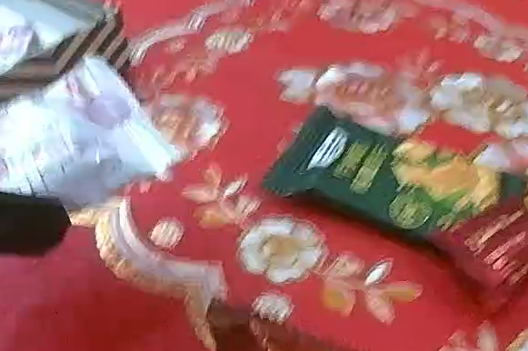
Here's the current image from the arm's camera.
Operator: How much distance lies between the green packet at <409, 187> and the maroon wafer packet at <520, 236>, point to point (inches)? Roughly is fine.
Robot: 2 inches
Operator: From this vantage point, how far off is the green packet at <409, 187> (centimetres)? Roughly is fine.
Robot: 21 centimetres
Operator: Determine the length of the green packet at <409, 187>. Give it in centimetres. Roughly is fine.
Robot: 8 centimetres
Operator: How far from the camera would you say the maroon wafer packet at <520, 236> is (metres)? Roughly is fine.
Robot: 0.19 metres
